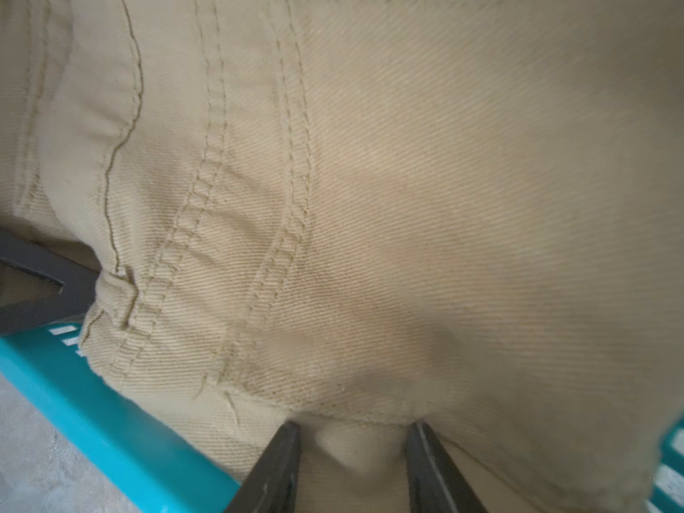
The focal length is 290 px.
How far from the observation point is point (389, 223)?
0.302 ft

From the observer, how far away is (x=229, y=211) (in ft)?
0.349

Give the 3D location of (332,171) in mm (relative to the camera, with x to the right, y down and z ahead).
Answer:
(-3, -26, 94)

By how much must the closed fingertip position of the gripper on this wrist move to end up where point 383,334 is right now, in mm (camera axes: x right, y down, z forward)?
(8, -28, 0)

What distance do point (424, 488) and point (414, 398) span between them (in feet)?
0.071

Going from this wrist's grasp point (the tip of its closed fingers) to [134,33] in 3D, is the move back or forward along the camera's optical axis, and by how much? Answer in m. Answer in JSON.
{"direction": "forward", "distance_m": 0.021}

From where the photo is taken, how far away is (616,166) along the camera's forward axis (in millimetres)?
69

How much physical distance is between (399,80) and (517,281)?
0.205 ft

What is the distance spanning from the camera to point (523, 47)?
0.071 m

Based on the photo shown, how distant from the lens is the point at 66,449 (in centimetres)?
28.8

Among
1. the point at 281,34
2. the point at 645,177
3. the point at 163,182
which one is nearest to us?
the point at 645,177

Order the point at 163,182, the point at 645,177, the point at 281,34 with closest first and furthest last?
the point at 645,177, the point at 281,34, the point at 163,182

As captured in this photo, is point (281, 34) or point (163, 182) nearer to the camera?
point (281, 34)

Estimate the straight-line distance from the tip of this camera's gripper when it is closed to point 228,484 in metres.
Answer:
0.054

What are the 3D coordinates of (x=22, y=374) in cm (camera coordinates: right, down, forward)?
(-13.8, 4.7, 13.0)

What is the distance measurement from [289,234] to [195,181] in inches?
1.60

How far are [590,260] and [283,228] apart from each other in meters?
0.092

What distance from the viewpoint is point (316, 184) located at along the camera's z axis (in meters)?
0.097

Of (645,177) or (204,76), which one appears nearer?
(645,177)

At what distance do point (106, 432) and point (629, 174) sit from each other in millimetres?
188

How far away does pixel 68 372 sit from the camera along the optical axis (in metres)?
0.133

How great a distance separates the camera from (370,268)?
96 mm

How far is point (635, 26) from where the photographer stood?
2.49 inches

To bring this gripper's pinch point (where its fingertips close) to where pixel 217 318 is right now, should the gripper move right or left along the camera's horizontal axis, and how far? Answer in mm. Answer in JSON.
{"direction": "left", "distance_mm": 50}

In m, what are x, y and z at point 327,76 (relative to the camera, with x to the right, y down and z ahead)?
(-0.004, -0.051, 0.088)

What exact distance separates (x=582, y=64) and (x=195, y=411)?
154 millimetres
